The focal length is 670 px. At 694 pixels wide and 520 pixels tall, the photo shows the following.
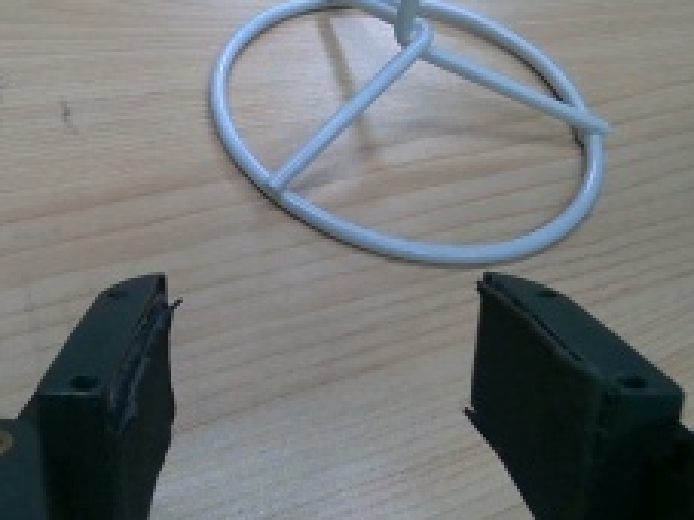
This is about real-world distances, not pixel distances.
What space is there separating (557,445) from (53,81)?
0.20 m

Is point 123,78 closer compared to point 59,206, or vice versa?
point 59,206

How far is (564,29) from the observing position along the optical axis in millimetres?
299

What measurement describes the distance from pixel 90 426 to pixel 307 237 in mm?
134

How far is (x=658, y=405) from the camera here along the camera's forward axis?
0.07m

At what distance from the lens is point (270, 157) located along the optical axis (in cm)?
21.5

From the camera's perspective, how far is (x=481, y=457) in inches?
6.55

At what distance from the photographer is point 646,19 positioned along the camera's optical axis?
1.041 ft

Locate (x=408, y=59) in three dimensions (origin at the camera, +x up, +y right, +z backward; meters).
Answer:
(0.062, 0.018, -0.215)

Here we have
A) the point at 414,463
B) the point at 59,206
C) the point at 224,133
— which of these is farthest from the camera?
the point at 224,133

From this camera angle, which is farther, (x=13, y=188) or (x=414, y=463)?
(x=13, y=188)

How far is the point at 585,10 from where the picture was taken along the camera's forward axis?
31.2 centimetres

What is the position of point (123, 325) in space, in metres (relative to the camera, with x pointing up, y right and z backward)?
(-0.008, -0.028, -0.081)

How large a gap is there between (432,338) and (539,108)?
0.10 m

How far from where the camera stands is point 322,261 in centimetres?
19.3

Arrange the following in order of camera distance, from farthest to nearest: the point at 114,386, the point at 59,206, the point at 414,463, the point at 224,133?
the point at 224,133 → the point at 59,206 → the point at 414,463 → the point at 114,386

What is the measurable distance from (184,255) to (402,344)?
65 millimetres

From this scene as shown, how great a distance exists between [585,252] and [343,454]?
107mm

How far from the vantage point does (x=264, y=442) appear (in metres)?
0.16

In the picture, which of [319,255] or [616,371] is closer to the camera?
[616,371]

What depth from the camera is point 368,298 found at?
7.42 inches

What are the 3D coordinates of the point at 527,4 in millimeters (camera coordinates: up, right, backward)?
(111, 76, -306)
